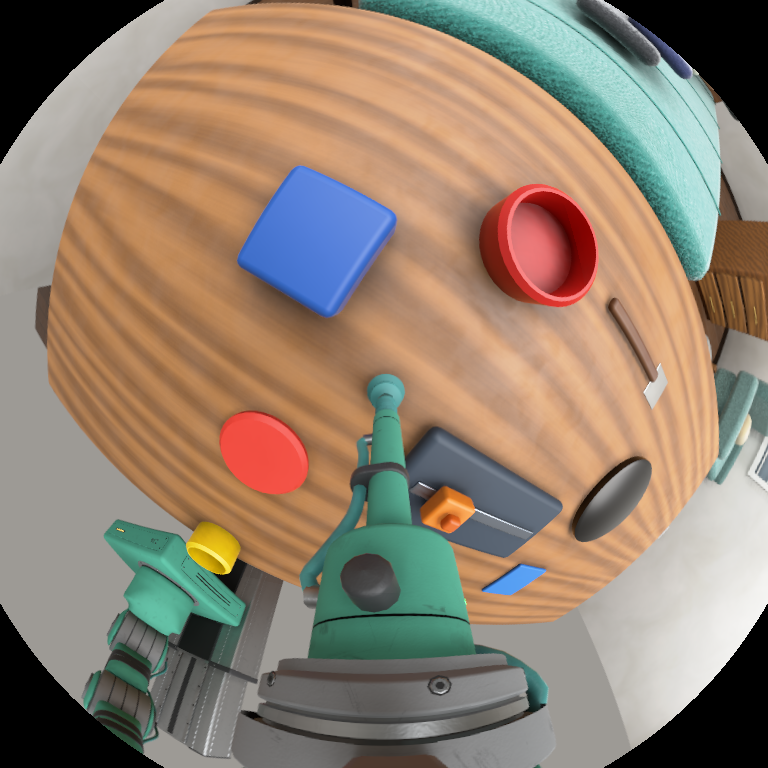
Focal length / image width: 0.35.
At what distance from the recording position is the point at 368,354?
225 mm

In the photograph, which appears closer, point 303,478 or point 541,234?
point 541,234

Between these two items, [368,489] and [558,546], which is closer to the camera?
[368,489]

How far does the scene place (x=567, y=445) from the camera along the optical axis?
0.851ft

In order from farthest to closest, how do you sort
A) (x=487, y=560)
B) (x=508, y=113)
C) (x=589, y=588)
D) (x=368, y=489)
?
(x=589, y=588)
(x=487, y=560)
(x=508, y=113)
(x=368, y=489)

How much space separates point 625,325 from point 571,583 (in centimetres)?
62.3

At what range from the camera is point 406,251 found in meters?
0.196

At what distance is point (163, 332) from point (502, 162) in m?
0.375

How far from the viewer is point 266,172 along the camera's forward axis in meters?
0.168

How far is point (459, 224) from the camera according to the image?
187mm

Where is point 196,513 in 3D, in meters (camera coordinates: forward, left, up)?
(0.303, 0.287, -0.198)

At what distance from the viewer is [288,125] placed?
0.493 ft

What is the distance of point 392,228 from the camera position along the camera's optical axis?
6.28 inches

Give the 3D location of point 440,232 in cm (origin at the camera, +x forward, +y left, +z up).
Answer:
(19.0, -4.6, 12.4)

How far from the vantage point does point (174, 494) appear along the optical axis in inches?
11.52

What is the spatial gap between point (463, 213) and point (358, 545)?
23.3 centimetres

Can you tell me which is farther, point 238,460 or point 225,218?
point 238,460

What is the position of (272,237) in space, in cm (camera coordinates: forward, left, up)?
(15.3, 7.7, 10.1)

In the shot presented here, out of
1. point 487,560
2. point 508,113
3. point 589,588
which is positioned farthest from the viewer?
point 589,588

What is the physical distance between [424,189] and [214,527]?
0.489 m

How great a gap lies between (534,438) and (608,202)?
0.922 ft

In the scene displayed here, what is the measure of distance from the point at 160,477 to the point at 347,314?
14.56 inches

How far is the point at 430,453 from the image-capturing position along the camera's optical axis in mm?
232
